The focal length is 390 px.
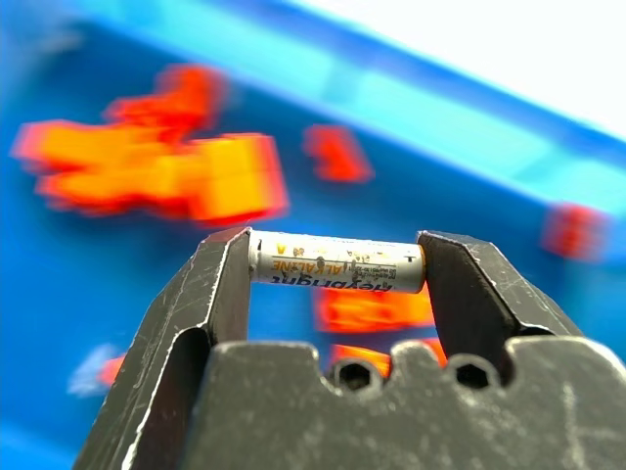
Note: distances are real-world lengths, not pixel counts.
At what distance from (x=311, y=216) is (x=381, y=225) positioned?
0.04 m

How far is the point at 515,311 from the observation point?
64 millimetres

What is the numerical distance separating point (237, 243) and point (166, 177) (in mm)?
99

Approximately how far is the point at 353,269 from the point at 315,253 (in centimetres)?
1.1

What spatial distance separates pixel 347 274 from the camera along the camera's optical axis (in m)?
0.11

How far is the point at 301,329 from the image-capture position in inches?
7.13

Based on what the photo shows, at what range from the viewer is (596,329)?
0.605 feet

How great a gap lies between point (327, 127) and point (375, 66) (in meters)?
0.04

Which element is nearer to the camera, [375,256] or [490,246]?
[490,246]

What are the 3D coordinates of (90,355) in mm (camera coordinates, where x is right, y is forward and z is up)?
(-97, 170, -54)

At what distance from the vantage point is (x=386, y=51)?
0.606 feet

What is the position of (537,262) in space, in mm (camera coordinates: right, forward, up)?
(131, 219, -16)

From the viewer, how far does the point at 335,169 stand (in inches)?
8.37

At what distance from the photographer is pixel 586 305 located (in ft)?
0.64

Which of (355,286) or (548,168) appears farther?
(548,168)

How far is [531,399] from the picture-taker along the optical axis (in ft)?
0.16

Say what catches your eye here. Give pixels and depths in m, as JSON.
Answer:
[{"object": "battery", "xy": [335, 262], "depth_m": 0.106}]

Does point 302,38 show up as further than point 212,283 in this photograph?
Yes
